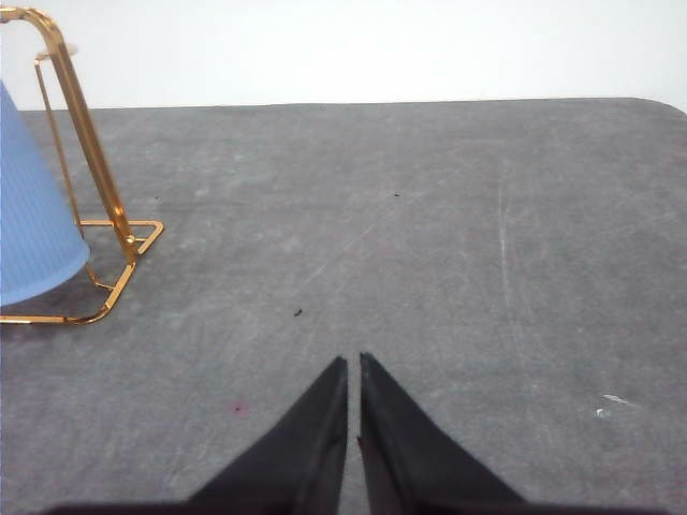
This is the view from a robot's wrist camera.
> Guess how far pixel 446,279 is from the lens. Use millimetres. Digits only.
338
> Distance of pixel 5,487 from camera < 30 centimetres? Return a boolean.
true
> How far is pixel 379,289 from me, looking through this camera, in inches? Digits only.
13.0
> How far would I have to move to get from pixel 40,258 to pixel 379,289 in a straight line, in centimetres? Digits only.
20.1
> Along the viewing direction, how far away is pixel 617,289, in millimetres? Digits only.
323
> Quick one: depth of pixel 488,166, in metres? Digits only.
0.492
